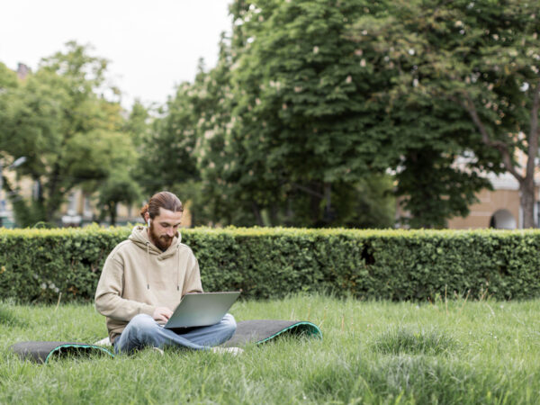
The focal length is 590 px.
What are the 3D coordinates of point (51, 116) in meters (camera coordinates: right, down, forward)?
(-13.00, -5.12, 35.22)

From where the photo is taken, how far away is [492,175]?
29.7m

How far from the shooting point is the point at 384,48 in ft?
51.8

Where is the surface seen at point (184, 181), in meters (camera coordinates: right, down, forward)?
(-5.23, -1.29, 35.97)

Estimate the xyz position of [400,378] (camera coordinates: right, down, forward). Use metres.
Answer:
(0.74, 0.99, 3.33)

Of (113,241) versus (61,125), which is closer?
(113,241)

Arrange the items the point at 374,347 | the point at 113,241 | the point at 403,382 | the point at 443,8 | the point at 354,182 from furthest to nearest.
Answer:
the point at 354,182 > the point at 443,8 > the point at 113,241 > the point at 374,347 > the point at 403,382

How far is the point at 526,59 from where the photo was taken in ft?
47.8

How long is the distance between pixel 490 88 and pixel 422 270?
353 inches

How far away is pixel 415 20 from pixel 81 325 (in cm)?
1265

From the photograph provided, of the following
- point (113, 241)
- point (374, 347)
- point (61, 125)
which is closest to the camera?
point (374, 347)

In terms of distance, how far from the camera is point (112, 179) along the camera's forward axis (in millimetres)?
41031

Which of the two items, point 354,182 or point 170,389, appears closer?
point 170,389

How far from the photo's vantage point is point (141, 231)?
4988 millimetres

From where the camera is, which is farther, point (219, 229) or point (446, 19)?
point (446, 19)

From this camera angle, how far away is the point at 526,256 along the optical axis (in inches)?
387

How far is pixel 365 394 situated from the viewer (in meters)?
3.18

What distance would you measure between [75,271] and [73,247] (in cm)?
34

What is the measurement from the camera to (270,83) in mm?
17578

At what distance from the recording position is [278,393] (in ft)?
11.0

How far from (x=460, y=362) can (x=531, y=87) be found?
1527 cm

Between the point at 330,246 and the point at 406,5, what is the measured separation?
9.08 metres

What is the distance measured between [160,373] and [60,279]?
5336 millimetres
